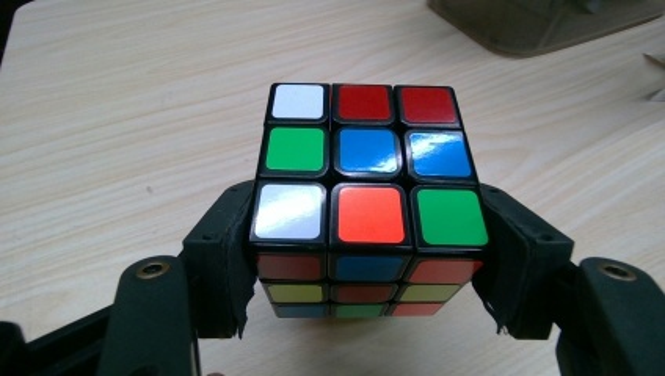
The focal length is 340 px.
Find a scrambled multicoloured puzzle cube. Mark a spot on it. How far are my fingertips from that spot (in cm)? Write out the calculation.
Where the fingertips would meet: at (361, 210), depth ≈ 11.4 cm
Scrambled multicoloured puzzle cube: at (366, 168), depth ≈ 8.2 cm
Ahead = object depth - fingertip depth = 8.2 - 11.4 = -3.2 cm
Right of the fingertips ≈ -0.1 cm
Down from the fingertips ≈ -1.2 cm
Straight-line distance = sqrt(ahead^2 + right^2 + down^2) = sqrt((-3.2)^2 + (-0.1)^2 + (-1.2)^2) = 3.4 cm
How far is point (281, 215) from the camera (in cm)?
7.5
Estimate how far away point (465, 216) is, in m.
0.076
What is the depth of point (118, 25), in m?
0.303
